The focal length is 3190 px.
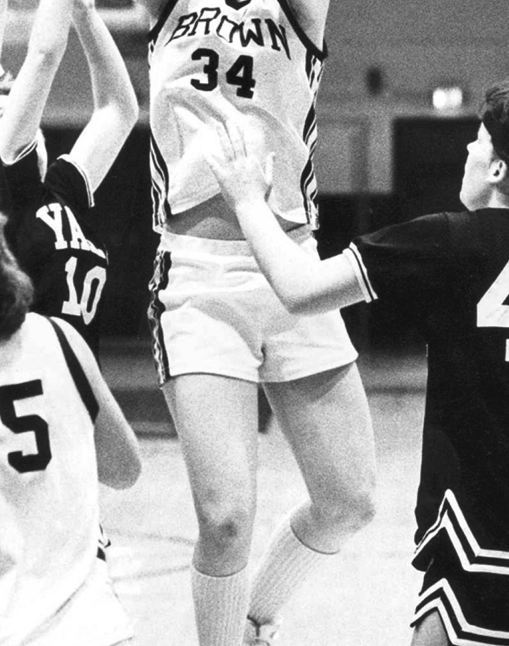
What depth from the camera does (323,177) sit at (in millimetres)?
25573

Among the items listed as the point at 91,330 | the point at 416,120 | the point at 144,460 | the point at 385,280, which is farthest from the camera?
the point at 416,120

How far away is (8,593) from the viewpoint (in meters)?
4.61

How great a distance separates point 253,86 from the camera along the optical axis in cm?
735

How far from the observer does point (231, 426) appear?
282 inches

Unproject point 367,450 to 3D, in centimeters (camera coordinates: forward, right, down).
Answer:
(747, 26, 30)

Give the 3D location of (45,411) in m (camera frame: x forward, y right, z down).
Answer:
(4.69, -0.31, 0.13)

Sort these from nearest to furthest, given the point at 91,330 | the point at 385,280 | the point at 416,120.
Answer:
the point at 385,280, the point at 91,330, the point at 416,120

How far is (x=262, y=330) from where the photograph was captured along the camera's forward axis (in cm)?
732

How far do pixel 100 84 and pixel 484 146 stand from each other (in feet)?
6.95

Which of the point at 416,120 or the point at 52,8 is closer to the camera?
the point at 52,8

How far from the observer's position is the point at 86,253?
22.7 feet

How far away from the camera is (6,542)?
4.63m

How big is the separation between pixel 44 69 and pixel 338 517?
1.33 meters

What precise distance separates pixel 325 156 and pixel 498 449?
20.9 m

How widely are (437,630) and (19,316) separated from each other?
1154 mm

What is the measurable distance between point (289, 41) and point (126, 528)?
8690 millimetres

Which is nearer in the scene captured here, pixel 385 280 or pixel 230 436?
pixel 385 280

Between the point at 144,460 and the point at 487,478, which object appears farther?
the point at 144,460

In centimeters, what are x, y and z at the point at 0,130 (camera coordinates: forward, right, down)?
(689, -55, -42)

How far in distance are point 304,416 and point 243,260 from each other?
39 cm

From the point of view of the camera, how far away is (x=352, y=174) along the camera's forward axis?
26.4 metres

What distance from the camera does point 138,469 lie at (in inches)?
204
